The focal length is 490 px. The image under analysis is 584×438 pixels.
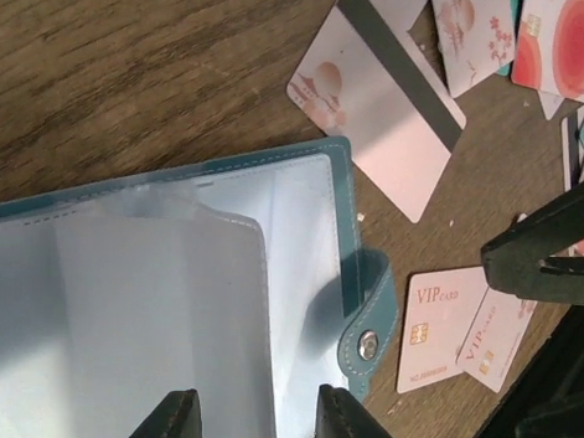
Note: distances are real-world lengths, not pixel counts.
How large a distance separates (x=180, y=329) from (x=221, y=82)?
72mm

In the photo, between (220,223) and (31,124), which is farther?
(220,223)

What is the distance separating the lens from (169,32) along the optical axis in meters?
0.132

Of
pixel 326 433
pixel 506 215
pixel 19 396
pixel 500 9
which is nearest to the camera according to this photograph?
pixel 326 433

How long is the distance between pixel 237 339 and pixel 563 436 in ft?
0.274

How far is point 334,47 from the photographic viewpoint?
168 mm

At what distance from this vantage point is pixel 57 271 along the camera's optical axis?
110mm

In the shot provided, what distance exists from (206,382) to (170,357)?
14mm

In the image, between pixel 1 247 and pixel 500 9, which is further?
pixel 500 9

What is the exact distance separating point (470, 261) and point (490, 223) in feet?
0.072

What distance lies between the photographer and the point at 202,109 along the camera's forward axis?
0.140m

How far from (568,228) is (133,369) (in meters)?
0.117

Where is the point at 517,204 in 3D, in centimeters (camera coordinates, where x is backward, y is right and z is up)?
(-25.9, 11.6, 0.7)

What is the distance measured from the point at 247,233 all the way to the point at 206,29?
0.059 meters

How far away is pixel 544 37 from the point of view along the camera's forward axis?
0.815 feet

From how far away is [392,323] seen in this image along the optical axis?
0.174 metres

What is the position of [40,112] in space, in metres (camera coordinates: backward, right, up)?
(-0.113, -0.061, 0.026)

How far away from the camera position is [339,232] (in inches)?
6.67

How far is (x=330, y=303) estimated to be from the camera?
167 mm

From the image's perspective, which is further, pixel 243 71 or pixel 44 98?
pixel 243 71

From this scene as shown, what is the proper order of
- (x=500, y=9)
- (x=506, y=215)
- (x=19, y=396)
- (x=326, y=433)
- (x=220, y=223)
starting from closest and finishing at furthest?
(x=326, y=433), (x=19, y=396), (x=220, y=223), (x=500, y=9), (x=506, y=215)

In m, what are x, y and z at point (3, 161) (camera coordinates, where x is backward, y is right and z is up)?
(-0.109, -0.068, 0.013)

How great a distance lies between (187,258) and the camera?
0.129m
